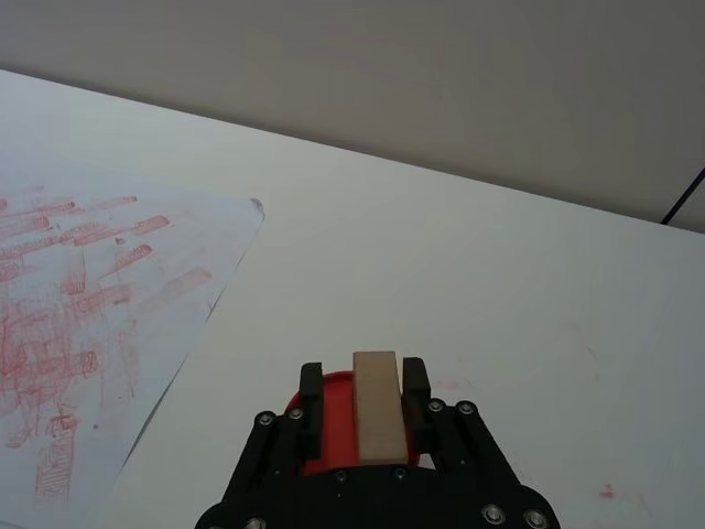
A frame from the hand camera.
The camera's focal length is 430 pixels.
depth of the spot at 41,354 - 22.6 cm
depth order the spot at 604,187 vs the spot at 28,486 - farther - the spot at 604,187
depth of the spot at 279,96 - 33.9 cm
distance the spot at 381,244 to the spot at 60,54 - 31.4 cm
the spot at 381,244 depth - 28.4 cm
distance from camera to the spot at 320,74 - 31.6 cm
